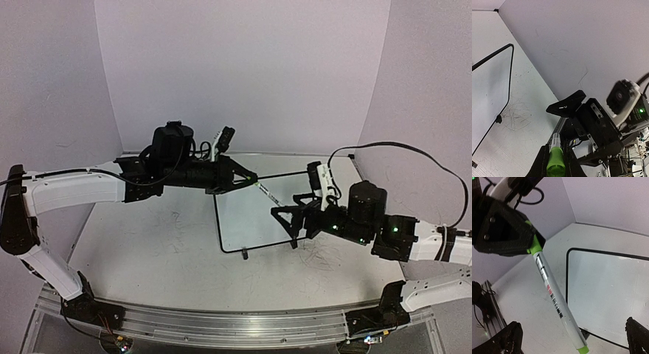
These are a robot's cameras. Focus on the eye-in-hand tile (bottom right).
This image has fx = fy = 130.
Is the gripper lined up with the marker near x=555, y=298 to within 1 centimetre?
Nope
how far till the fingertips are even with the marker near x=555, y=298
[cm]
Approximately 1.9 centimetres
